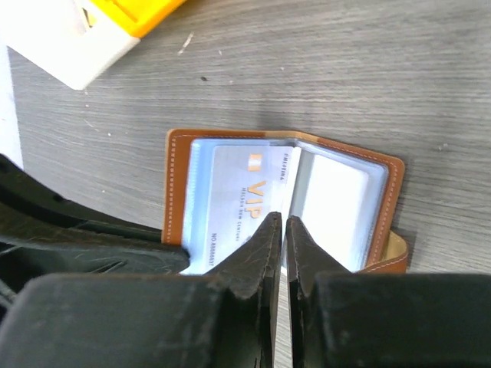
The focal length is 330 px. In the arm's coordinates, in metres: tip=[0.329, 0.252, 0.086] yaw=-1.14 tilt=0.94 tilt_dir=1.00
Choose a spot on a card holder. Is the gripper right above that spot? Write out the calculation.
Card holder: pixel (327, 182)
Spot straight below the gripper: (345, 202)
Offset right in the picture: about -0.012 m
Offset up in the picture: about 0.011 m
Picture right, in the arm's axes = (cos(yaw), sin(yaw)) = (cos(-1.14), sin(-1.14)) = (0.418, -0.909)
Picture up, in the arm's axes = (-sin(yaw), cos(yaw)) = (0.909, 0.418)
Move = offset right * picture right + offset up * picture up = -0.012 * (0.418, -0.909) + 0.011 * (0.909, 0.418) = (0.005, 0.016) m
Target = tip + move = (0.329, 0.252) + (0.005, 0.016) = (0.334, 0.268) m
Length of the move = sqrt(0.005^2 + 0.016^2) = 0.017 m
Lined up (within 0.02 m)? 0.017 < 0.02, so yes
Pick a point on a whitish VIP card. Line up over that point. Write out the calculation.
Whitish VIP card: pixel (255, 169)
Spot straight below the gripper: (345, 202)
Offset right in the picture: about -0.047 m
Offset up in the picture: about 0.019 m
Picture right, in the arm's axes = (cos(yaw), sin(yaw)) = (cos(-1.14), sin(-1.14)) = (0.418, -0.909)
Picture up, in the arm's axes = (-sin(yaw), cos(yaw)) = (0.909, 0.418)
Move = offset right * picture right + offset up * picture up = -0.047 * (0.418, -0.909) + 0.019 * (0.909, 0.418) = (-0.002, 0.051) m
Target = tip + move = (0.329, 0.252) + (-0.002, 0.051) = (0.327, 0.303) m
Length of the move = sqrt((-0.002)^2 + 0.051^2) = 0.051 m
Lined up before the move (within 0.02 m)? 0.051 >= 0.02, so no
